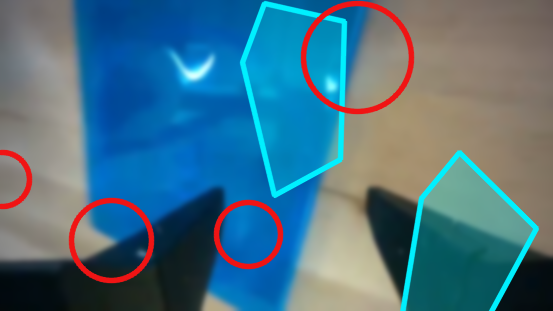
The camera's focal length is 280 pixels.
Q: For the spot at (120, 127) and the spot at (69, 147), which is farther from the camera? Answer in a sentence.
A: Out of the spot at (120, 127) and the spot at (69, 147), the one further from the camera is the spot at (69, 147).
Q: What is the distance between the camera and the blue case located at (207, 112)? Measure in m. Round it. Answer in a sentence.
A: Judging by eye, the blue case located at (207, 112) is 0.14 meters from the camera.
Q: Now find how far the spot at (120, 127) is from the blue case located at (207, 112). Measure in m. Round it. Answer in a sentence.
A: The distance of the blue case located at (207, 112) from the spot at (120, 127) is about 0.06 meters.
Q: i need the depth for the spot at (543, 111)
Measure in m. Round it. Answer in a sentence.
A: The photo places the spot at (543, 111) at a depth of 0.09 meters.
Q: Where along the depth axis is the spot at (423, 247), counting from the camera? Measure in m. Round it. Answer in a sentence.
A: Seen from the camera, the spot at (423, 247) lies at a depth of 0.08 meters.
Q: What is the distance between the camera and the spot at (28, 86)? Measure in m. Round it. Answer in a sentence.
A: The z-distance from the camera to the spot at (28, 86) is 0.19 meters.
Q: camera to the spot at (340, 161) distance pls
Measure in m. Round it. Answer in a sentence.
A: In this image, the depth of the spot at (340, 161) is roughly 0.12 meters.
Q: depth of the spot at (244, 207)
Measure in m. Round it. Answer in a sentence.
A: The distance from the camera to the spot at (244, 207) is 0.14 meters.
